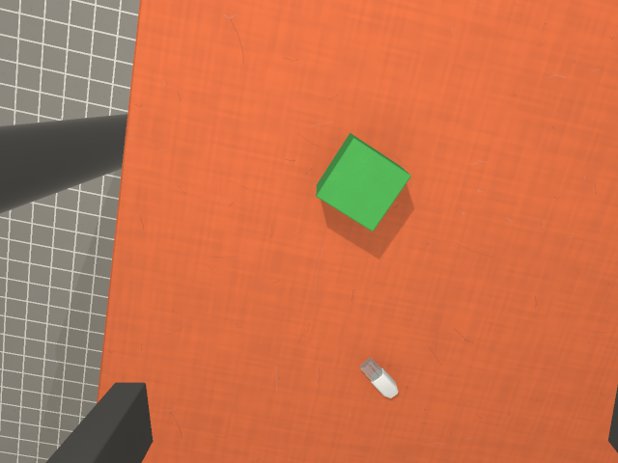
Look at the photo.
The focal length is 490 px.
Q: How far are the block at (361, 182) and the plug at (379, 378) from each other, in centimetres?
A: 17 centimetres
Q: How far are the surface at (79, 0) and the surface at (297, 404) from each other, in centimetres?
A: 92 centimetres
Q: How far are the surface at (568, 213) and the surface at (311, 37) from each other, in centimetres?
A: 24 centimetres
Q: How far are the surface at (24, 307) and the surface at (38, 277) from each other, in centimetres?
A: 8 centimetres
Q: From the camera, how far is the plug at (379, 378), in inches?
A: 16 inches
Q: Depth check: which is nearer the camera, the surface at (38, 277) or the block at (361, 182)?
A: the block at (361, 182)
